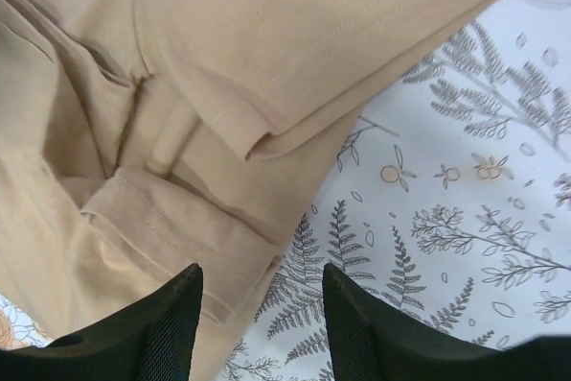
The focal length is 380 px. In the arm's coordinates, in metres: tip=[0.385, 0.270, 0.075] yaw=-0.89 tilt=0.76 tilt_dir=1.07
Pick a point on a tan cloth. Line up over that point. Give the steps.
Tan cloth: at (152, 131)
Going straight down, the gripper lands at: (299, 240)
Offset right in the picture ≈ -0.084 m
Offset up in the picture ≈ 0.057 m
Picture right, in the arm's axes = (cos(yaw), sin(yaw)) = (cos(-0.89), sin(-0.89)) = (0.629, -0.777)
Picture up, in the arm's axes = (-sin(yaw), cos(yaw)) = (0.777, 0.629)
Move = offset right × picture right + offset up × picture up = -0.084 × (0.629, -0.777) + 0.057 × (0.777, 0.629) = (-0.009, 0.101) m
New position = tip + move = (0.385, 0.270) + (-0.009, 0.101) = (0.376, 0.371) m
Distance to move = √((-0.009)² + 0.101²) = 0.101 m
Lined up already (within 0.02 m)? 0.101 ≥ 0.02, so no
